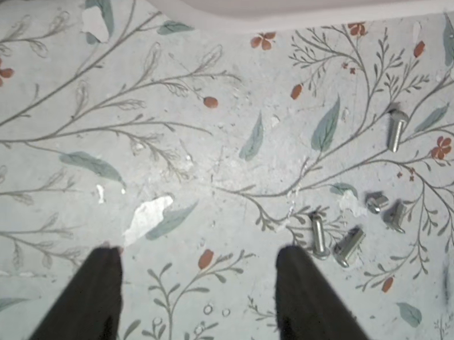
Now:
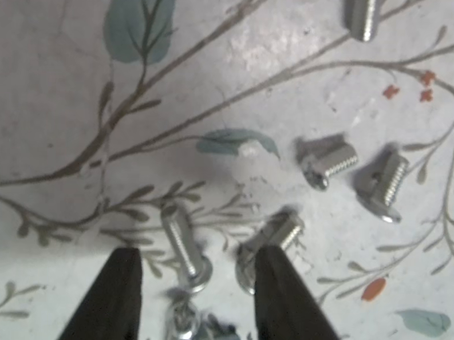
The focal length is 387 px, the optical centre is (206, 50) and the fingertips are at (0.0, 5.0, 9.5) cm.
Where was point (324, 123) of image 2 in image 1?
[375, 185]
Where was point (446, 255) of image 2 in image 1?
[419, 267]
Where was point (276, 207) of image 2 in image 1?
[353, 225]
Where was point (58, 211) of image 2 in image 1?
[274, 213]
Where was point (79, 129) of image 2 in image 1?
[293, 175]
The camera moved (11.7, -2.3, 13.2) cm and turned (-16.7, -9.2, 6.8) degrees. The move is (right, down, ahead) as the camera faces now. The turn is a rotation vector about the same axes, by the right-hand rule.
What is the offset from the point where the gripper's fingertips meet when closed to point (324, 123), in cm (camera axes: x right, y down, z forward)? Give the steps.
In image 1: (375, 185)
Lens distortion: small
With the camera's turn undone = (375, 185) rotated by (16.7, 9.2, -6.8) degrees = (453, 48)
Parallax in x = 453 - 324 = 129 px
Pixels from centre = 453 - 206 = 247 px
Depth = (focal length × move right - pixels from centre × move ahead) / parallax = (387 × 11.7 - 247 × 13.2) / 129 = (4527.9 - 3260.4) / 129 = 1267.5 / 129 = 9.8 cm
Right of the camera ≈ 3.0 cm
Down from the camera ≈ 1.7 cm
From the fingertips = (right, down, depth) - fingertips = (3.0, 1.7, 9.8) - (0.0, 5.0, 9.5) = (3.0, -3.3, 0.3) cm
Is that point where the fingertips would close? no
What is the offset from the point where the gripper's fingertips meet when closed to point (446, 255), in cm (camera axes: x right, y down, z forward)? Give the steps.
In image 1: (419, 267)
Lens distortion: small, but non-square pixels can throw off triangulation
Estimated depth ≈ 12.7 cm
Right of the camera ≈ 7.9 cm
Down from the camera ≈ 6.3 cm
From the fingertips = (right, down, depth) - fingertips = (7.9, 6.3, 12.7) - (0.0, 5.0, 9.5) = (7.9, 1.3, 3.2) cm
Is that point where the fingertips would close? no
